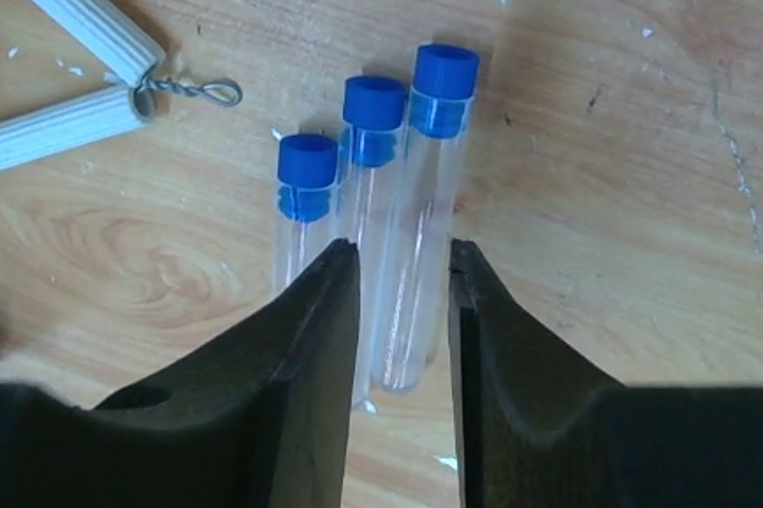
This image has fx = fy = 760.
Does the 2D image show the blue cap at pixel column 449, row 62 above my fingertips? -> yes
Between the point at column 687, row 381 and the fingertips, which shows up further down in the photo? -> the point at column 687, row 381
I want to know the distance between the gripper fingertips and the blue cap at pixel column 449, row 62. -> 3.9 cm
